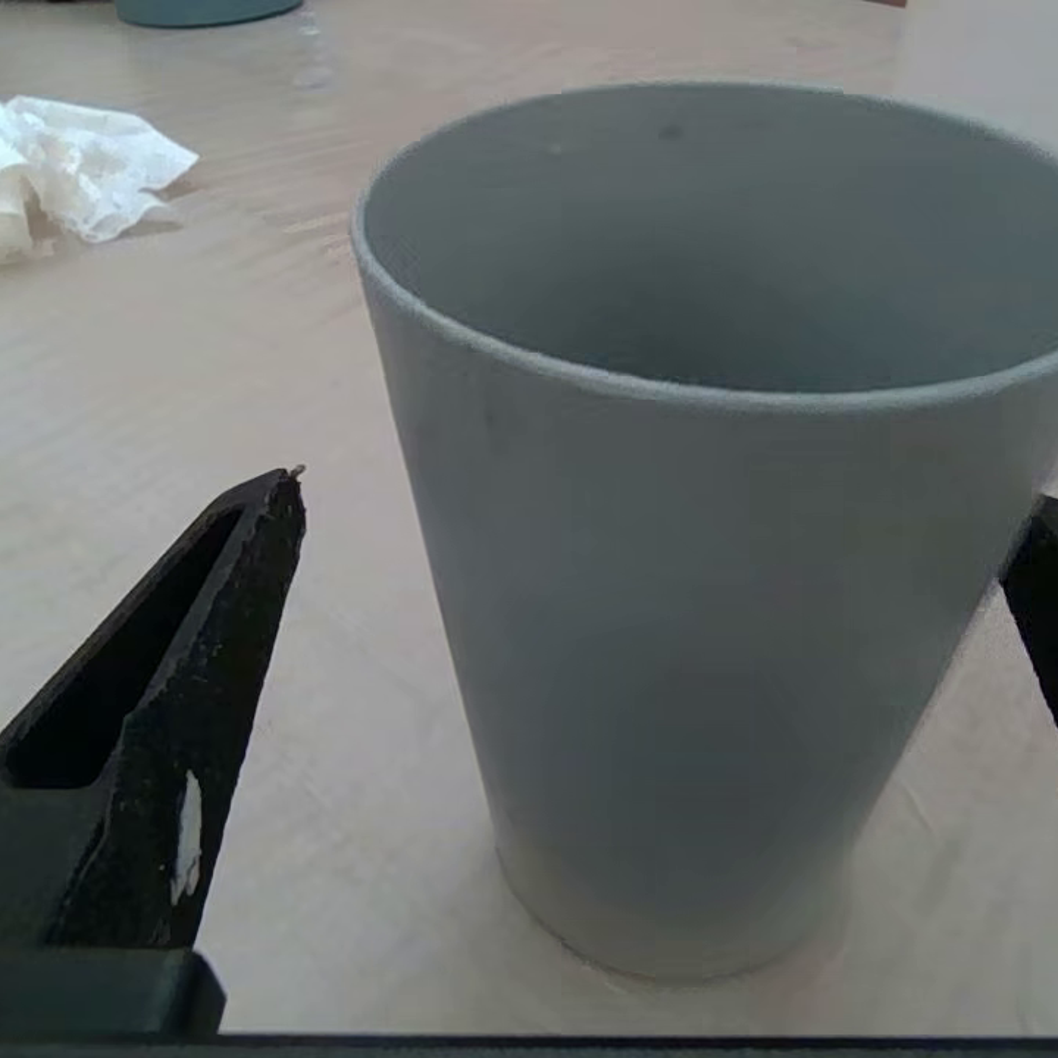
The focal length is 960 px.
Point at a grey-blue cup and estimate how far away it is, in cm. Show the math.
Pixel: (747, 299)
Edges: (705, 84), (876, 793)
Span in the image = √((876 − 705)² + (793 − 84)²) = 729 px
True span ≈ 8.7 cm
Distance from the camera = focal length × true span ÷ span in the image = 960 × 8.7 ÷ 729 = 11.5 cm
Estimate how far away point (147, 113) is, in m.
0.478
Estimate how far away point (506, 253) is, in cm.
11.3
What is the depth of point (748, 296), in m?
0.126
